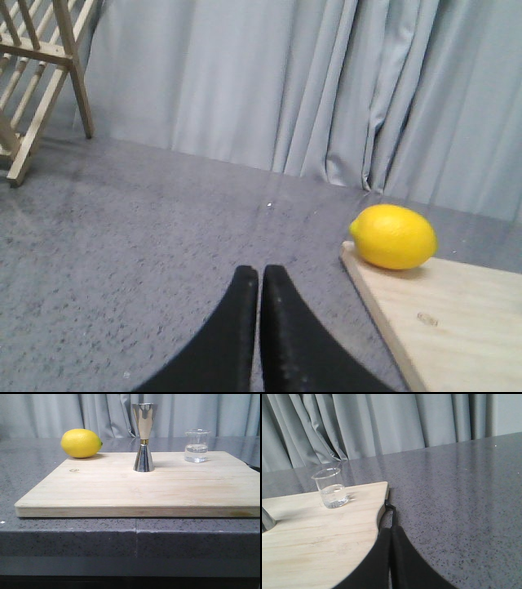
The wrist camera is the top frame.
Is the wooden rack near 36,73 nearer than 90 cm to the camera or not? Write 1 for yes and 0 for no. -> 1
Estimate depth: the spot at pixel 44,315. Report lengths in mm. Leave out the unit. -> 276
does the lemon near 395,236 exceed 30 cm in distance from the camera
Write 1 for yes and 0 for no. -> 1
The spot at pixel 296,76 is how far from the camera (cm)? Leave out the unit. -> 75.9
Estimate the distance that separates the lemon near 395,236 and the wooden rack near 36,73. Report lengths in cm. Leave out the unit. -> 49.5
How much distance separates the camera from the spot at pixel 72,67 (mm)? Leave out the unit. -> 542
